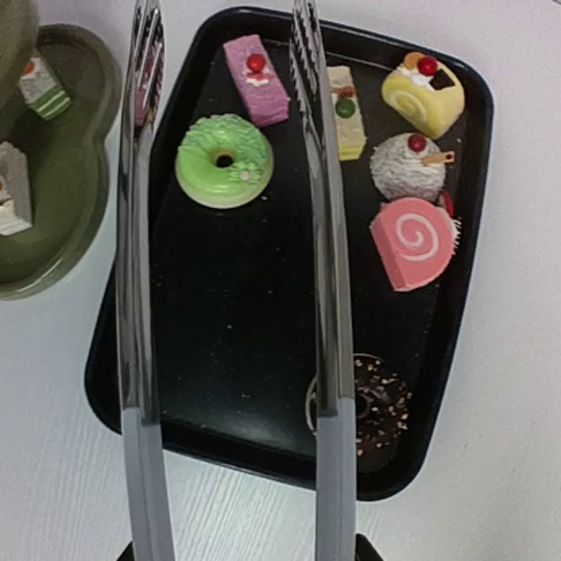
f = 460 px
Where along the depth axis is the pink swirl roll located at (416, 235), counting from the camera, in cm? Return JSON.
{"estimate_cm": 29.0}

Teleop here, how wide is the green doughnut located at (224, 165) so I can set the jaws, in cm? Return JSON.
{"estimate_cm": 6.7}

